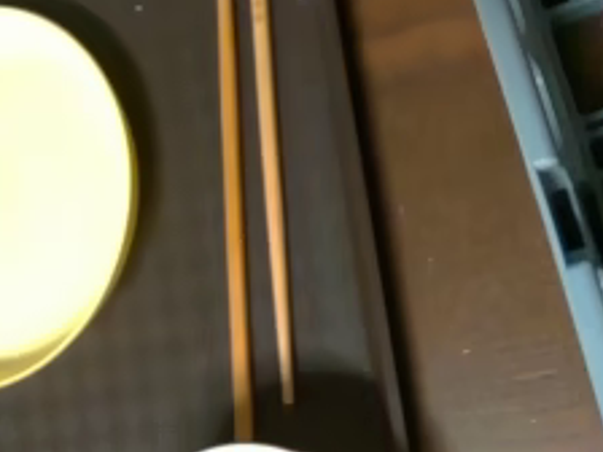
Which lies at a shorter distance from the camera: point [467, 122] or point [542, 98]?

Point [542, 98] is closer.

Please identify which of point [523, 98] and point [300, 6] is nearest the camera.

Point [523, 98] is closer to the camera.

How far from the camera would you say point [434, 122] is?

The camera is 36.1 cm from point [434, 122].

